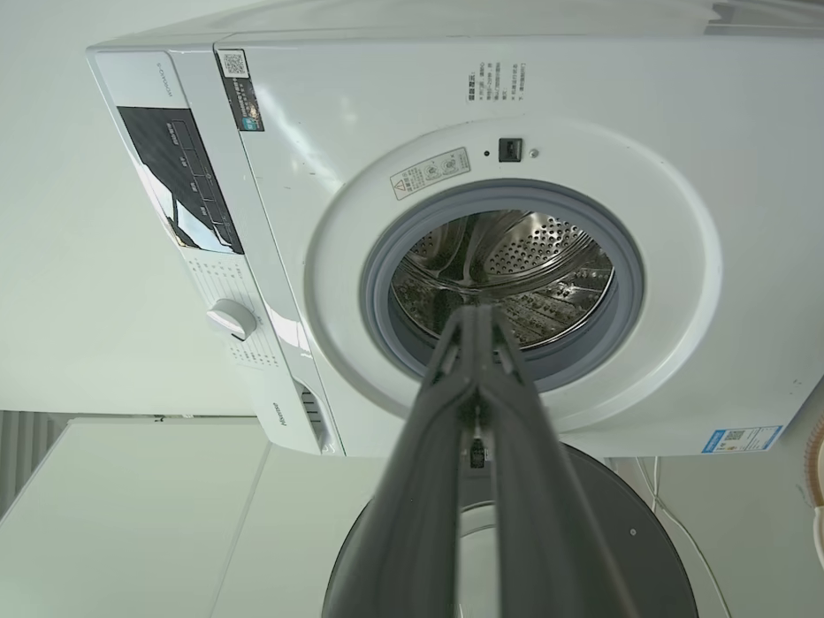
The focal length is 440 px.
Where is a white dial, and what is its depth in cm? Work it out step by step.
Position in the image: (232, 320)
Endpoints: (212, 308), (253, 329)
Apparent span = √((253 - 212)² + (329 - 308)²) = 46 px
Real span ≈ 5.3 cm
Depth = focal length × real span / apparent span = 440 × 5.3 / 46 = 50.7 cm
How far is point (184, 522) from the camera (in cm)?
142.7
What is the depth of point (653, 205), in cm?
44.9
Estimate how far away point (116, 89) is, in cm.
38.6
